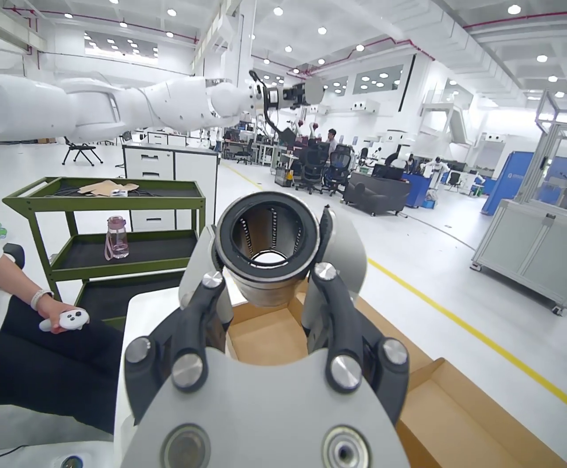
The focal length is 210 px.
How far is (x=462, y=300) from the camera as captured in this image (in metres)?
1.704

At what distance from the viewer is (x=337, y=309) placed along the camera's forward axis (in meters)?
0.074

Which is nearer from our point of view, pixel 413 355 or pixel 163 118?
pixel 163 118

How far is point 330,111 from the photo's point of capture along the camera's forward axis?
628.7cm

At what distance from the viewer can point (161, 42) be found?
5.751 metres

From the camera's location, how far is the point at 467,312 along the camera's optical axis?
5.180ft

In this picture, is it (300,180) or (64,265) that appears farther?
(300,180)

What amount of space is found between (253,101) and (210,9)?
6.254 meters

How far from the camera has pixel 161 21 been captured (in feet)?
16.734

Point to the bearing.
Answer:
(268, 249)

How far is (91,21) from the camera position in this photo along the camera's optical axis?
493.0cm

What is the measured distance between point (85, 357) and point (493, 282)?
3.172m

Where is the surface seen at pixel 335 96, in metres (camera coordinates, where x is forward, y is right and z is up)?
(6.331, 1.794, 3.975)

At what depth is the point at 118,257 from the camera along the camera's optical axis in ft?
3.419

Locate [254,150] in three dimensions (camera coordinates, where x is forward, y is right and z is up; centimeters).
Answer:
(618.1, -66.6, 221.3)

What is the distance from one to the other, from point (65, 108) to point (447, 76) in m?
6.992

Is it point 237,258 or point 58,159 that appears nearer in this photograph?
point 237,258

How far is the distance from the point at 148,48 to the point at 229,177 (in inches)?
198.18
